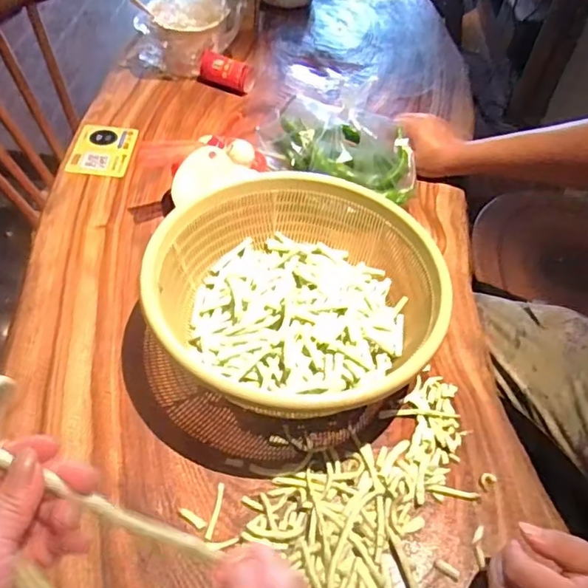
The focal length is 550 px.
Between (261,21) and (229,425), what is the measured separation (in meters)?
1.00

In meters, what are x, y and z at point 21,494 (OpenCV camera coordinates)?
(-0.133, 0.098, 0.268)

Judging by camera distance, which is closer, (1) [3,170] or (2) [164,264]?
(2) [164,264]

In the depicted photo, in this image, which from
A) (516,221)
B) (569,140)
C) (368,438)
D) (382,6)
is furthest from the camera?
(382,6)

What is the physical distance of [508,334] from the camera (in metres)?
0.89

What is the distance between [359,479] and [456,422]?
0.13 metres

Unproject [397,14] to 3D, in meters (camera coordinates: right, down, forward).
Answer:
(0.250, -0.678, 1.328)

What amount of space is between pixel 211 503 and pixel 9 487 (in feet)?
0.95

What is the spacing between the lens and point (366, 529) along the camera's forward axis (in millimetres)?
514

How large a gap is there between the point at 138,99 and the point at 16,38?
306 mm

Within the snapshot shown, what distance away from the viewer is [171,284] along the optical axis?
62.6 cm

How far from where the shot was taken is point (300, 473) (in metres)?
0.55

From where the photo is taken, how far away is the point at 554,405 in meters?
0.78

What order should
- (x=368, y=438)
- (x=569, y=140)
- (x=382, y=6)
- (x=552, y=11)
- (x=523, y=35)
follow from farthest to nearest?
(x=523, y=35)
(x=552, y=11)
(x=382, y=6)
(x=569, y=140)
(x=368, y=438)

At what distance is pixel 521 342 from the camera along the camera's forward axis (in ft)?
2.85

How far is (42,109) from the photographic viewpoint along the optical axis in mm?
1160

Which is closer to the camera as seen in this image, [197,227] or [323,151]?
[197,227]

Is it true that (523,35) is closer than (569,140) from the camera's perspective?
No

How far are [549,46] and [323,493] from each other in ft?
6.68

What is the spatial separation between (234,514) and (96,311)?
0.985 feet

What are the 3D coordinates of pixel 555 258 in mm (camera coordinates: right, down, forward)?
(568, -76, 1190)

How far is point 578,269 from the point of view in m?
1.17

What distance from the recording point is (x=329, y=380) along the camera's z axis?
0.56 m
